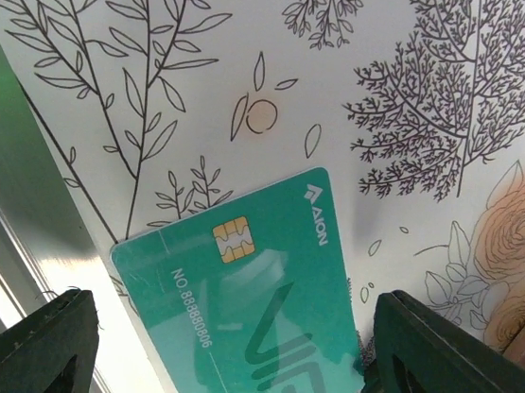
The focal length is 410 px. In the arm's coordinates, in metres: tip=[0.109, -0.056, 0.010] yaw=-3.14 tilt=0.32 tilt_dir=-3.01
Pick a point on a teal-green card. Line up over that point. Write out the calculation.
Teal-green card: at (235, 277)
Where the gripper would land: (226, 289)
Offset right in the image ≈ 0.002 m
Offset up in the image ≈ 0.003 m
Image right, in the arm's axes = (cos(yaw), sin(yaw)) = (cos(-3.14), sin(-3.14)) = (-1.000, -0.002)
Image up, in the arm's axes = (-sin(yaw), cos(yaw)) = (0.002, -1.000)
Move = offset right × image right + offset up × image up = 0.002 × (-1.000, -0.002) + 0.003 × (0.002, -1.000) = (-0.002, -0.003) m
Goal = tip + move = (0.109, -0.056) + (-0.002, -0.003) = (0.107, -0.059) m
Distance to move = √((-0.002)² + (-0.003)²) = 0.004 m
Already lined up (within 0.02 m)? 0.004 < 0.02, so yes
